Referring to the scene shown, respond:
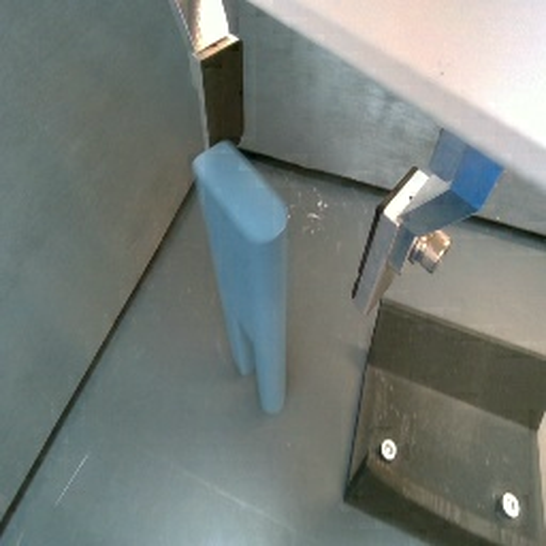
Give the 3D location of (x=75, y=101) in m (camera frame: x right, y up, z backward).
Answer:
(-0.165, 0.113, -0.286)

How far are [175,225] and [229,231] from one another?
206 millimetres

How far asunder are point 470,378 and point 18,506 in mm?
325

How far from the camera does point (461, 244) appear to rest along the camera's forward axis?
12.46 inches

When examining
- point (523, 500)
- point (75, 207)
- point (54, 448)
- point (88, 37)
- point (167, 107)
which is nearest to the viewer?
point (523, 500)

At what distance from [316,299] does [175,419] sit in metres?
0.138

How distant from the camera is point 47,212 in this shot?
0.853 feet

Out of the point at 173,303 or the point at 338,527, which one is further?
the point at 173,303

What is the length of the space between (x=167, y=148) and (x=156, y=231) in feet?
0.227

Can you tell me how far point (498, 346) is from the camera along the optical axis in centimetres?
23.0

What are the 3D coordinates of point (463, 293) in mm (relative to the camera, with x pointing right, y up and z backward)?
(174, -12, -292)

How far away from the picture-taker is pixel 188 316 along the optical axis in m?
0.294

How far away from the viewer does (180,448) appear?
24.3cm

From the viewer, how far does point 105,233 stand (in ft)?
0.947

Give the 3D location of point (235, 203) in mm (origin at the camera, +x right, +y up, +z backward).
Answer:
(-13, 23, -142)

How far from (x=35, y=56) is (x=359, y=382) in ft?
1.071

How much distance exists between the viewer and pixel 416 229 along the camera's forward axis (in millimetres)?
107

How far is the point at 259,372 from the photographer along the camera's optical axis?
0.218m

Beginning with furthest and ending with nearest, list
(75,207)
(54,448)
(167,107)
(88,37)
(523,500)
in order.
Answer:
1. (167,107)
2. (88,37)
3. (75,207)
4. (54,448)
5. (523,500)

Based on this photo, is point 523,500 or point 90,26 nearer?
point 523,500

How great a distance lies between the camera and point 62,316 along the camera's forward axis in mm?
258

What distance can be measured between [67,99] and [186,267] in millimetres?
147

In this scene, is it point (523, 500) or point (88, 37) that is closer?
point (523, 500)
